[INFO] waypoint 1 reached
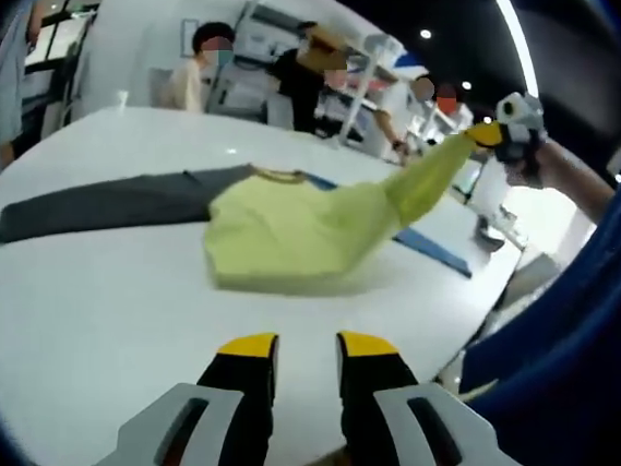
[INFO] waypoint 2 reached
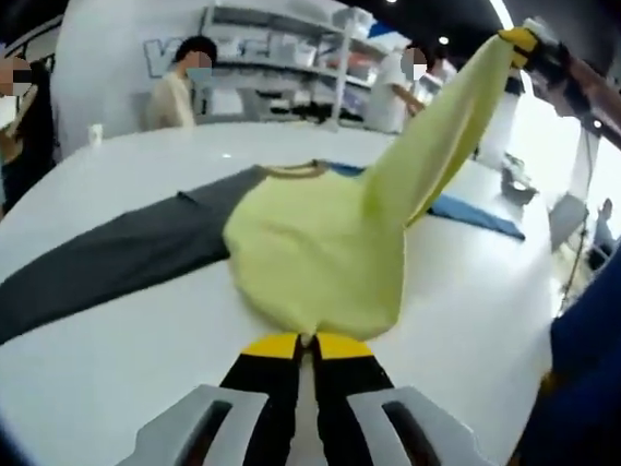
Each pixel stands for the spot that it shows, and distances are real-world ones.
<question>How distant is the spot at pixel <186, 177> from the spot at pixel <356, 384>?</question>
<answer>36.1 centimetres</answer>
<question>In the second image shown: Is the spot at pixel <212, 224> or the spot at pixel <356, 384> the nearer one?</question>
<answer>The spot at pixel <356, 384></answer>
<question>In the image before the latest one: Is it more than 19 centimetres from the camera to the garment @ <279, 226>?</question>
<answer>Yep</answer>
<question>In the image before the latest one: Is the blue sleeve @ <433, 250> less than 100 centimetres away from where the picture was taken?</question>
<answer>Yep</answer>
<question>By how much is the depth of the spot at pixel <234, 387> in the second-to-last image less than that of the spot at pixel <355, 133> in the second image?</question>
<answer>103.8 centimetres</answer>
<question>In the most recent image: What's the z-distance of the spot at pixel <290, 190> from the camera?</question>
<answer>30.1 centimetres</answer>
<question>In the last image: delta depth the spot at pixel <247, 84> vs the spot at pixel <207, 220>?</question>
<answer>202.2 centimetres</answer>
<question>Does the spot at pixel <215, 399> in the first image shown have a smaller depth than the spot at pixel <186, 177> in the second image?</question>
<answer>Yep</answer>
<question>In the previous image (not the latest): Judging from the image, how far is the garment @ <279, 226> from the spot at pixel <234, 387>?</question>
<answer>24.8 centimetres</answer>
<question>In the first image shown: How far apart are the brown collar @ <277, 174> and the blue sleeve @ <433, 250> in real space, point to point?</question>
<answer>37.5 centimetres</answer>
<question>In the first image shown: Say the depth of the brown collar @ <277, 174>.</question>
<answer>47.5 centimetres</answer>
